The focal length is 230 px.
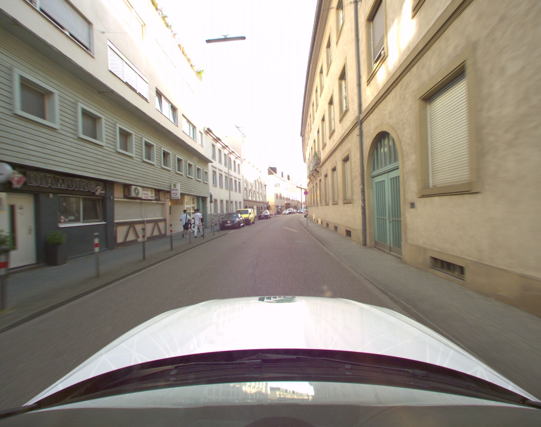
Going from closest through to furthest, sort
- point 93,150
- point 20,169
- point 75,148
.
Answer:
point 20,169
point 75,148
point 93,150

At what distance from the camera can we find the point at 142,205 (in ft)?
40.7

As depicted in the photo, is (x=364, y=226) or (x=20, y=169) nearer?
(x=20, y=169)

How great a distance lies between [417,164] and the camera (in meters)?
5.29

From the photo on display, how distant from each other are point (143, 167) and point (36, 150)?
5267 mm

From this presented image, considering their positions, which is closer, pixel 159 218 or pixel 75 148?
pixel 75 148

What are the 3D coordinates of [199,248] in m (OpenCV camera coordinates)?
(-3.10, 1.49, 10.12)

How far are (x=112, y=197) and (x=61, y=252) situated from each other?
332 cm

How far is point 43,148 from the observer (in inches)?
269

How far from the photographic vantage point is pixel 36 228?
23.3ft

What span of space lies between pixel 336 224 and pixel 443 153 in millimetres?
9213

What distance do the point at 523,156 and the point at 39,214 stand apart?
11.1 m

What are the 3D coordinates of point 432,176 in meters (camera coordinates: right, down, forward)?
(3.65, -0.83, 5.12)

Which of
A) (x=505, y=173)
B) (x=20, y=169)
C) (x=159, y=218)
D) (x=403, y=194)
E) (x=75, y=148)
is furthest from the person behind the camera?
(x=159, y=218)

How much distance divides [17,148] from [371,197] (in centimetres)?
1071

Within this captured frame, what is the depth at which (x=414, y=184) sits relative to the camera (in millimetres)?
5534

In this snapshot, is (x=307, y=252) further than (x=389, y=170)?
Yes

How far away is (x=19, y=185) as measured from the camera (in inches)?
251

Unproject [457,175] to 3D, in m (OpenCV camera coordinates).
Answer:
(3.61, -0.72, 4.36)

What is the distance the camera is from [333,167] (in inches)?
550

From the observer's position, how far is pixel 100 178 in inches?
355

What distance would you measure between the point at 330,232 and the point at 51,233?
12.1 meters

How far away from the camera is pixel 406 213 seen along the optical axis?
5.96 m
